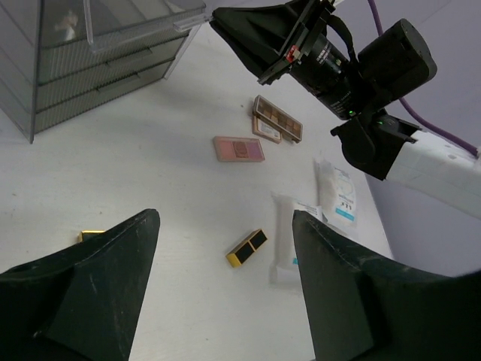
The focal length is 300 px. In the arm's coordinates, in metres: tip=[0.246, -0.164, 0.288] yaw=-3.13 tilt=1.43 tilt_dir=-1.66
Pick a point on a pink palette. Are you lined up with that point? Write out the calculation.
Pink palette: at (231, 150)
Spot straight below the gripper: (95, 289)
Offset right in the image ~ 0.173 m
Offset up in the image ~ 0.259 m
Image right, in the arm's axes = (cos(yaw), sin(yaw)) = (cos(-3.13), sin(-3.13)) = (-1.000, -0.012)
Image up, in the arm's axes = (-sin(yaw), cos(yaw)) = (0.012, -1.000)
Move = offset right * image right + offset up * image up = 0.173 * (-1.000, -0.012) + 0.259 * (0.012, -1.000) = (-0.170, -0.261) m
Target = tip + move = (0.246, -0.164) + (-0.170, -0.261) = (0.076, -0.425) m
Distance to move = sqrt((-0.170)**2 + (-0.261)**2) = 0.311 m
Lined up (within 0.02 m)? 0.311 >= 0.02, so no
